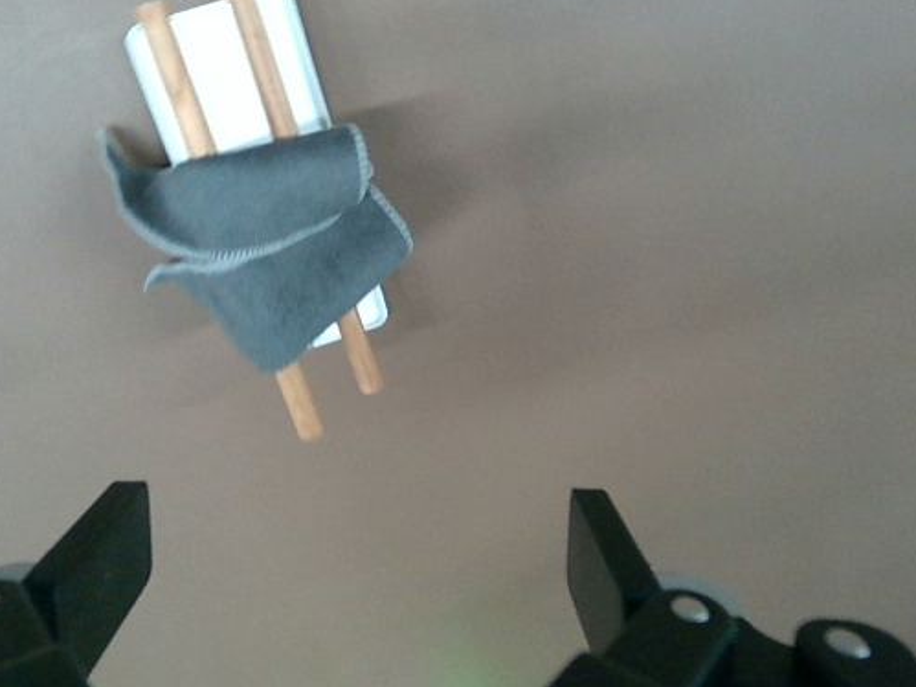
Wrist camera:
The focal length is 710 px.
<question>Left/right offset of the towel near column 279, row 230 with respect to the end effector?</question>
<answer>5.5 centimetres left</answer>
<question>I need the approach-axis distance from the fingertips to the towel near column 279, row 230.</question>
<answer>20.8 centimetres</answer>
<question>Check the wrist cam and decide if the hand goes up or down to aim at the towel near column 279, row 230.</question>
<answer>up</answer>
